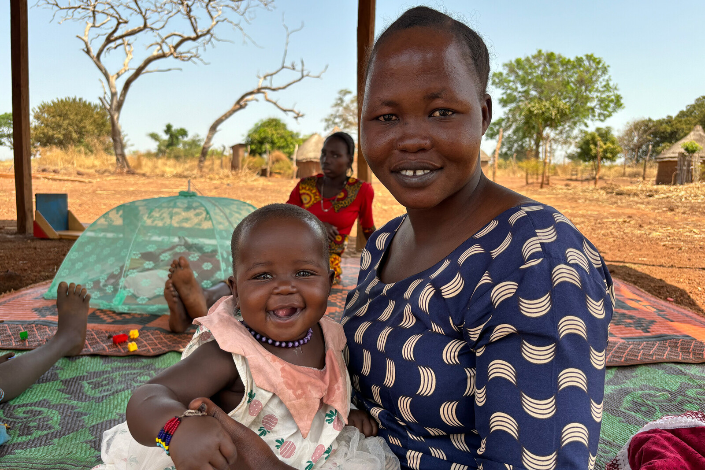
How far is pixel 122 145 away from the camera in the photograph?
1816 cm

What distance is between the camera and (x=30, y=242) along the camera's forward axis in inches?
260

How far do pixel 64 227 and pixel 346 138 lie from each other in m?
5.06

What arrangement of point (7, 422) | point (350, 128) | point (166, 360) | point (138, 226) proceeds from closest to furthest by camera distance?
1. point (7, 422)
2. point (166, 360)
3. point (138, 226)
4. point (350, 128)

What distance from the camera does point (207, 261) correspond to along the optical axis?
13.3 feet

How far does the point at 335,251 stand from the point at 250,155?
1943 cm

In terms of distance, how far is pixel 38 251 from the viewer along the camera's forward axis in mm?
5965

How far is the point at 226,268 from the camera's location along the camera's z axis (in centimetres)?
412

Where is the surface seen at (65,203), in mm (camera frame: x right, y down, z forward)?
(-4420, -488, 7234)

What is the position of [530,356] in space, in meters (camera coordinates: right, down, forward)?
(0.31, 0.21, 0.83)

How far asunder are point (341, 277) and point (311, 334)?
3590 mm

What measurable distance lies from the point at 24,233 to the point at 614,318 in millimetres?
7988

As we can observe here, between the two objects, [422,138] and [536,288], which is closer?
[536,288]

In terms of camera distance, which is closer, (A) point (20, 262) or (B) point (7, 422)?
(B) point (7, 422)

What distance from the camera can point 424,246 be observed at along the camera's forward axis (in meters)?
1.29

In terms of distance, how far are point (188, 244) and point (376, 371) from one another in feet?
10.7

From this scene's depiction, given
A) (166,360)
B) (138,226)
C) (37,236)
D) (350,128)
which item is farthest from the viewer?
(350,128)

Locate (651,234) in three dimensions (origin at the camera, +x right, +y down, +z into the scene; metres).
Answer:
(5.59, -0.02, 8.77)

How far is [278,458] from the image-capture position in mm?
1173

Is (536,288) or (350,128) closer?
(536,288)

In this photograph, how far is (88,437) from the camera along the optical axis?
201cm

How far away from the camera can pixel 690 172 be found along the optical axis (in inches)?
595

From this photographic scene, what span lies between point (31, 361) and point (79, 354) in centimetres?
39
